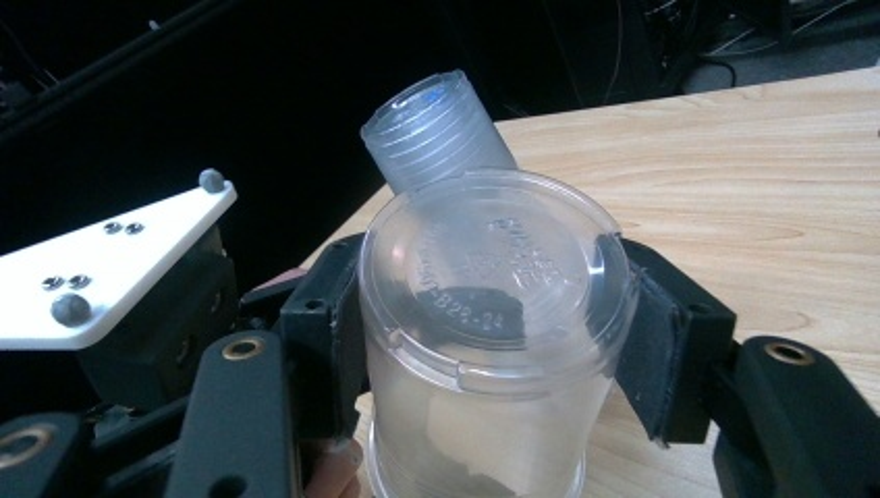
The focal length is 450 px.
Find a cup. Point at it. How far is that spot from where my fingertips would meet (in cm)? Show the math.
Where the fingertips would meet: pixel (474, 274), depth ≈ 11.2 cm
Cup: pixel (497, 281), depth ≈ 8.2 cm
Forward = object depth - fingertip depth = 8.2 - 11.2 = -3.0 cm
Right of the fingertips ≈ 0.2 cm
Down from the fingertips ≈ -0.1 cm
Total distance = √(forward² + right² + down²) = √((-3.0)² + 0.2² + (-0.1)²) = 3.0 cm
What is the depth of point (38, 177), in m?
0.766
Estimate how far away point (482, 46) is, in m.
1.500
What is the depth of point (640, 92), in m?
1.493
